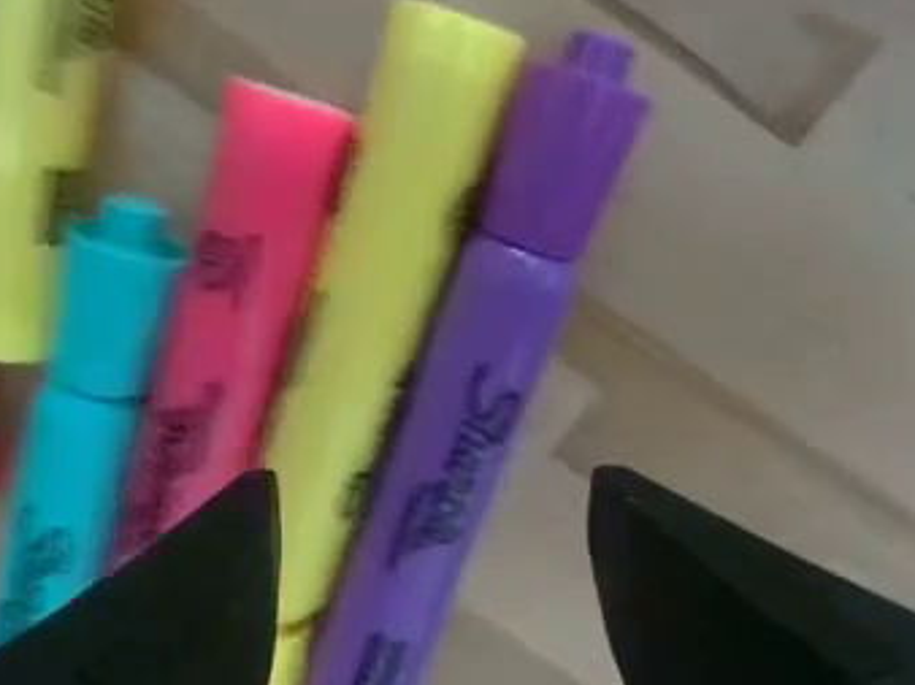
To bring the purple highlighter located at (x=453, y=399) toward the pink highlighter located at (x=228, y=291), should the gripper drag it rightward in the image?
Answer:
No.
If the photo were rotated 90 degrees clockwise, which would be further right: the purple highlighter located at (x=453, y=399) or the pink highlighter located at (x=228, y=291)?
Answer:
The pink highlighter.
Seen from the reverse side of a transparent slide of this photo, which side of the pink highlighter located at (x=228, y=291) is the purple highlighter located at (x=453, y=399) on: right or left?
Answer:
Left.
